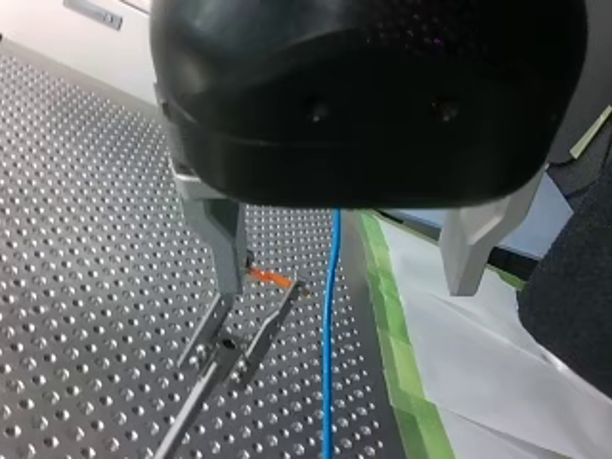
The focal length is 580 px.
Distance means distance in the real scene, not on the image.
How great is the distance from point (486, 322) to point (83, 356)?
22.71 inches

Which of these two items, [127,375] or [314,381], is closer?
[127,375]

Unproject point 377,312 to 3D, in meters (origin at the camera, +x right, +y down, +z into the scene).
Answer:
(0.077, 0.089, 0.618)

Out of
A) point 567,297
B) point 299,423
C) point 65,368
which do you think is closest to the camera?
point 65,368

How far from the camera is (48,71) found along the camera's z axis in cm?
75.5

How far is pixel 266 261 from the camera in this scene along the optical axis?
1.962 ft

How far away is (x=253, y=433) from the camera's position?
382mm

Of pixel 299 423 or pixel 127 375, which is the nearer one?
pixel 127 375

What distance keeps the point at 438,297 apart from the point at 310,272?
217mm

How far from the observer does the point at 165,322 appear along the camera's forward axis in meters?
0.436

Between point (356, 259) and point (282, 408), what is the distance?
324 mm

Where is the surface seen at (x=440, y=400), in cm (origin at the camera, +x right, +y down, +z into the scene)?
(12.4, 15.7, 53.0)

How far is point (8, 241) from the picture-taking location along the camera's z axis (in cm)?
43.1

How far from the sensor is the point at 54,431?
0.314 m

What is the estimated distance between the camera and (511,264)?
1.003m

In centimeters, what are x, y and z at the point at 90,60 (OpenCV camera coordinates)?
(-44.3, -34.8, 121.2)

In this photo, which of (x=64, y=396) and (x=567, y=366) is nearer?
(x=64, y=396)

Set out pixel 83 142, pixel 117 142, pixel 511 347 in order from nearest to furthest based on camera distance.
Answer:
pixel 83 142, pixel 117 142, pixel 511 347

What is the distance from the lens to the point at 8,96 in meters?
0.637

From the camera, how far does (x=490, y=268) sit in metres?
0.978

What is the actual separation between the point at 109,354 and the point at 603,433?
56.4 cm

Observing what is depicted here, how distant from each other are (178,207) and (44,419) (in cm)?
31.6

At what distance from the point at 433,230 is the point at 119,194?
1.809ft
